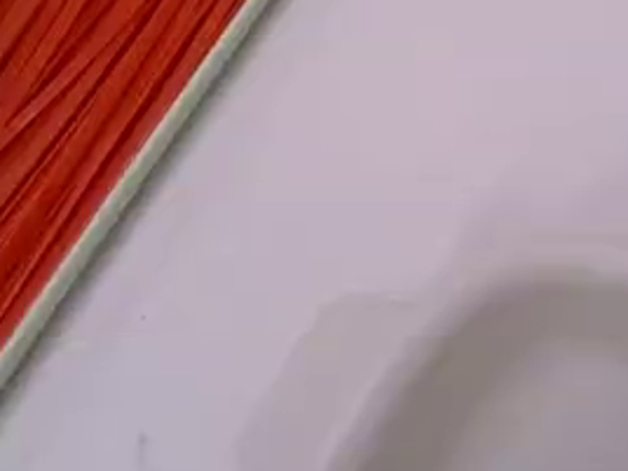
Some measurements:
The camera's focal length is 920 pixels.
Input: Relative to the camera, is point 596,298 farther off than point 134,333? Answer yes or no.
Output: No.
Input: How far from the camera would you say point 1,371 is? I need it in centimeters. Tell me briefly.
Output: Somewhere near 31.3 cm.
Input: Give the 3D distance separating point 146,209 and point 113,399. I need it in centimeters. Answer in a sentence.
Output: They're about 6.3 cm apart.
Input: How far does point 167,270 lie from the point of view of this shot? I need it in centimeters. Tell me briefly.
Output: 31.5 cm from the camera.
